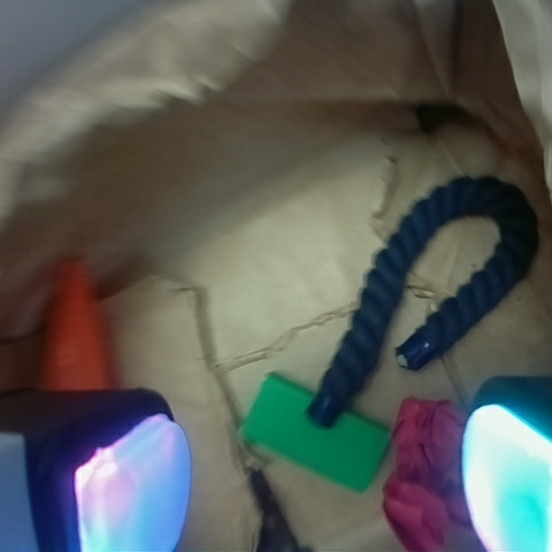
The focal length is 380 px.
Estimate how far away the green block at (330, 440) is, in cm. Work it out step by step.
Actual size ~ 6.2 cm
Endpoints: (253, 403), (379, 465)
Size in the image = sqrt((379 - 253)**2 + (465 - 403)**2) = 140 px
Distance = focal length * actual size / size in the image = 380 * 6.2 / 140 = 16.8 cm
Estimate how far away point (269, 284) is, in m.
0.192
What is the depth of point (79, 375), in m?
0.172
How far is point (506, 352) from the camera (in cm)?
18.1
